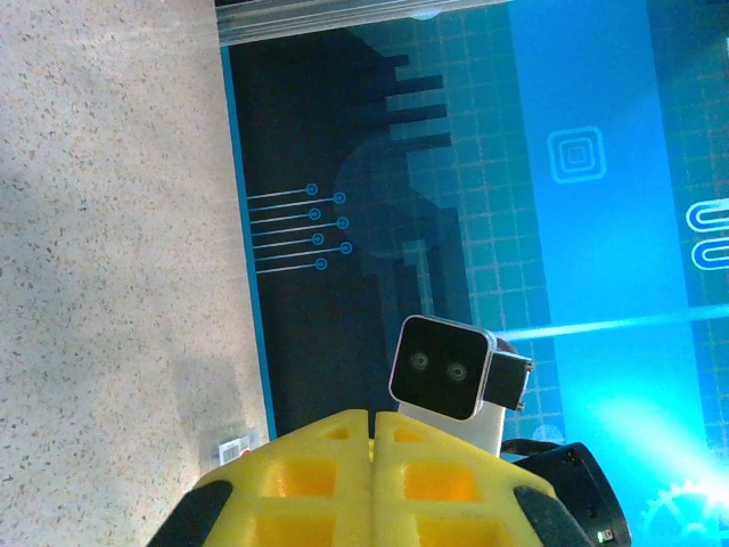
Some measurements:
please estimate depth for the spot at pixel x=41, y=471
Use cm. 21.6
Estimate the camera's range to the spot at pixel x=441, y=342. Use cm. 20.1
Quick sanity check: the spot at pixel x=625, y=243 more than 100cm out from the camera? No.
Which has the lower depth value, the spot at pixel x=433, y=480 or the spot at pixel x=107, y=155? spot at pixel x=433, y=480
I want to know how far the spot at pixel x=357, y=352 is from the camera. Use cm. 64.3
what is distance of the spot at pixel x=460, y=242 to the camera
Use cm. 63.8
